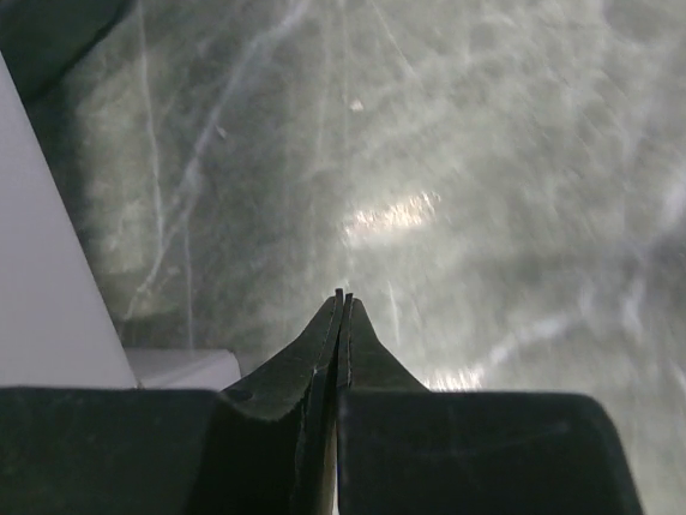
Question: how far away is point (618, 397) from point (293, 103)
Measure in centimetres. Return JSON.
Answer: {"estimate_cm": 18.8}

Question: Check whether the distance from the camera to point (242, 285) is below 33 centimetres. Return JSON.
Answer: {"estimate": true}

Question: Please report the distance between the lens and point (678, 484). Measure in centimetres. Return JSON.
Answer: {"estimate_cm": 17.2}

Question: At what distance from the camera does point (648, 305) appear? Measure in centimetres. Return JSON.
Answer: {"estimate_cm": 16.9}

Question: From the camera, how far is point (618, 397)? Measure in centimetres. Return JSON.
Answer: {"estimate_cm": 17.7}

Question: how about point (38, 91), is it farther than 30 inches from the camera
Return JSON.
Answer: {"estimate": false}

